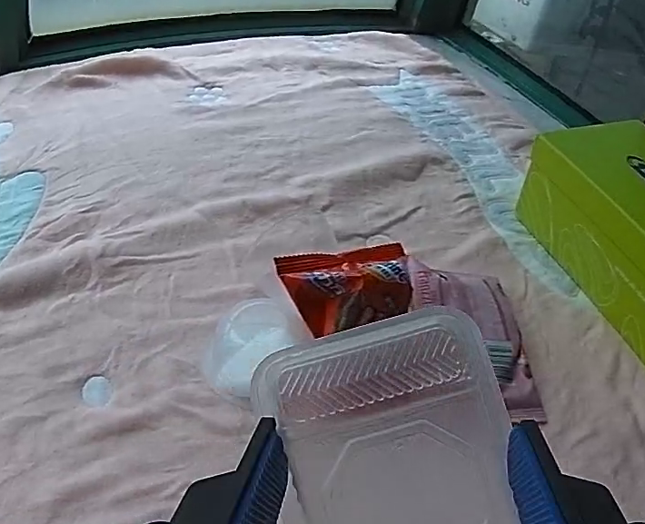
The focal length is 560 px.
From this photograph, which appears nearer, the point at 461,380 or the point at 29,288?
the point at 461,380

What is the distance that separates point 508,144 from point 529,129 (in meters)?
0.07

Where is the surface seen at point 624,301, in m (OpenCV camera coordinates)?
(0.228, 0.029, 0.379)

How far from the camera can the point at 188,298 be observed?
1.179ft

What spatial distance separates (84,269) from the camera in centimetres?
36.1

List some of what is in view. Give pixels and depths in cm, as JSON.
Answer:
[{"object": "orange snack packet", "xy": [346, 293], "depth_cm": 31.1}, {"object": "pink wrapper", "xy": [491, 311], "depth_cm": 36.1}, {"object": "pink blanket", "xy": [51, 330], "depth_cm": 32.3}, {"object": "small white cup", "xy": [242, 352], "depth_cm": 33.2}]

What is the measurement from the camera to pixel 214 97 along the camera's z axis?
1.845 ft

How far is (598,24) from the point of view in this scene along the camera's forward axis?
95.2 centimetres

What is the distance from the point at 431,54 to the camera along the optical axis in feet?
2.41

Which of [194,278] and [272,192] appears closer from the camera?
[194,278]

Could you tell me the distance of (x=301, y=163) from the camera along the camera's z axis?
1.610ft

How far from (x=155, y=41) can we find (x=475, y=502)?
67.3 centimetres

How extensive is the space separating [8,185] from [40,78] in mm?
197

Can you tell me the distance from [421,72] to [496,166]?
221 mm

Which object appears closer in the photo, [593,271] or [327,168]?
[593,271]

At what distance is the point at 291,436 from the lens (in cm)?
12.4

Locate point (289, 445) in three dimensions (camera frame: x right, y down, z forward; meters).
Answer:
(-0.008, 0.042, 0.123)

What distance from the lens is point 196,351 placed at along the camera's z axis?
33.0 centimetres
